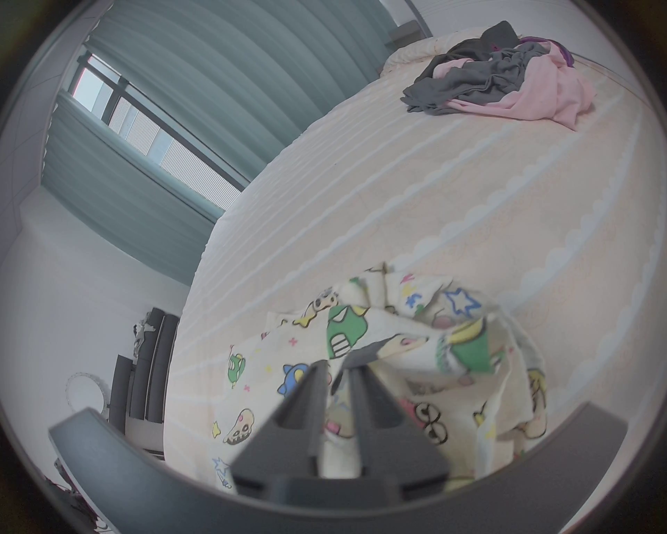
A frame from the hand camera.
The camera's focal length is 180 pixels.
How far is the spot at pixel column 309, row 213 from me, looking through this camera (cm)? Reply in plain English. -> The spot at pixel column 309, row 213 has a depth from the camera of 31.2 centimetres.
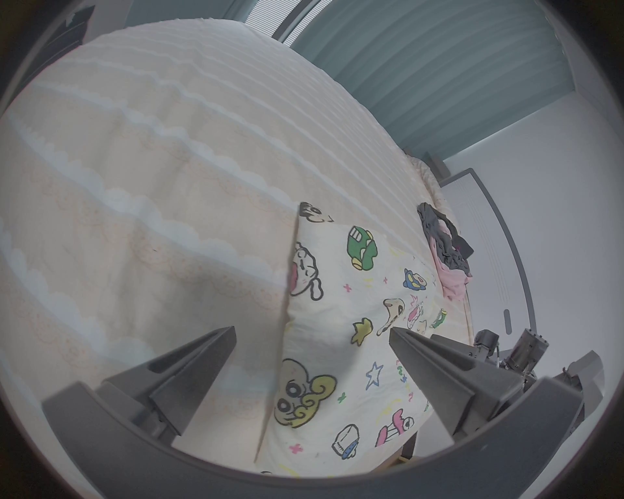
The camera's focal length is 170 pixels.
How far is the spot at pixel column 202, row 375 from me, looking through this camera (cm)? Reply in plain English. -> The spot at pixel column 202, row 375 has a depth from the camera of 5.4 centimetres.
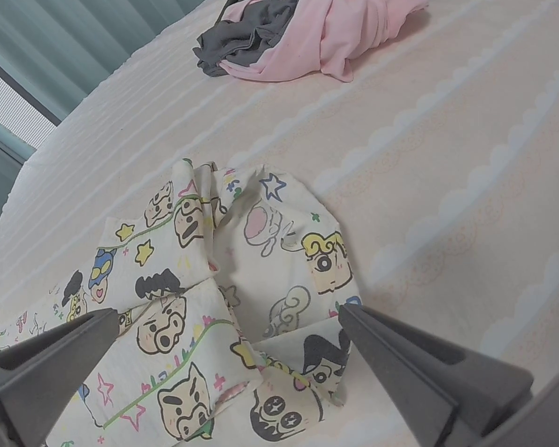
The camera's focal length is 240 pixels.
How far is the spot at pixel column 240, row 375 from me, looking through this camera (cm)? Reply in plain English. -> The spot at pixel column 240, row 375 has a depth from the camera of 11.6 centimetres.
